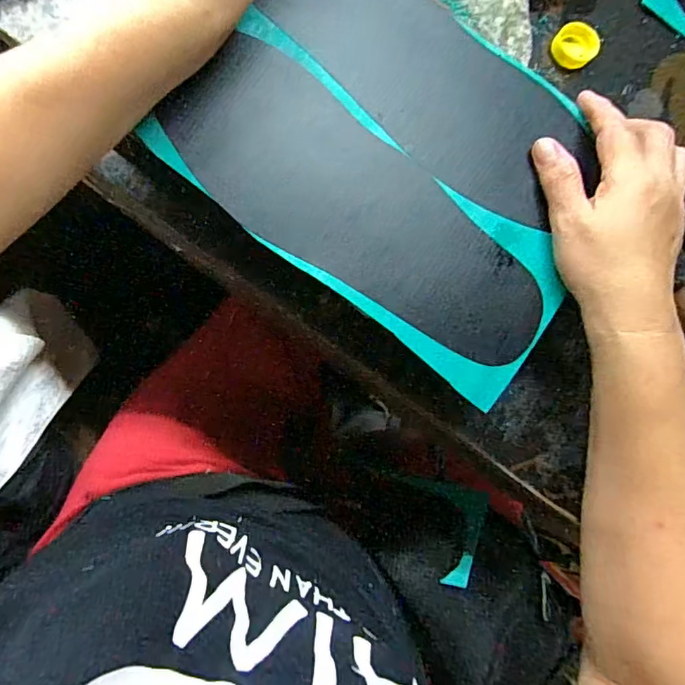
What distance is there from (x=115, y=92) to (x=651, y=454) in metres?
0.333

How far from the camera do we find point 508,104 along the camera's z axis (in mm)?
327

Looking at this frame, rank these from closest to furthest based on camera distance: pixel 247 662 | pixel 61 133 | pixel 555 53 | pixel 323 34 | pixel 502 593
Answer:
pixel 61 133 → pixel 247 662 → pixel 323 34 → pixel 555 53 → pixel 502 593

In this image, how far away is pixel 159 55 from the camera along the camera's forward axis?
23.1cm

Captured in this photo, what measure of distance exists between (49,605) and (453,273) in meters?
0.266

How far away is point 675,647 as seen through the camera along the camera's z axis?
0.290m

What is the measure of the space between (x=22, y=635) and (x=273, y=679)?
0.113 m

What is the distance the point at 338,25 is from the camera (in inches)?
11.81

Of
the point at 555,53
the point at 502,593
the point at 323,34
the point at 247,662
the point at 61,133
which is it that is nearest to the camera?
the point at 61,133

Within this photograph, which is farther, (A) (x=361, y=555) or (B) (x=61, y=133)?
(A) (x=361, y=555)

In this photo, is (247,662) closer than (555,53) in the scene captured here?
Yes

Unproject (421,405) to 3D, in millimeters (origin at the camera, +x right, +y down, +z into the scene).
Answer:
(65, 53, 459)

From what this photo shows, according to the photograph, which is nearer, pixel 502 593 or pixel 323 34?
pixel 323 34

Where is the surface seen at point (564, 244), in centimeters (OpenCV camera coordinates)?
(12.6, -5.9, 31.2)

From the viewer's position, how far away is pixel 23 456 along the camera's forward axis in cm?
41.3

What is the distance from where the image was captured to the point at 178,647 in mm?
233

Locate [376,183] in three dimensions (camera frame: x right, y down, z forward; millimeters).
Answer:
(18, -94, 297)

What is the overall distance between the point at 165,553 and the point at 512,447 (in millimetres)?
226

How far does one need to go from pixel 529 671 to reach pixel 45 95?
1.696ft

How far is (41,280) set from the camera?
1.484ft

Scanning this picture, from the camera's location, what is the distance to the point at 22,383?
0.425m

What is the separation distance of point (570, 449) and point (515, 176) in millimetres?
182

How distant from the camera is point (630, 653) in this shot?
302 mm
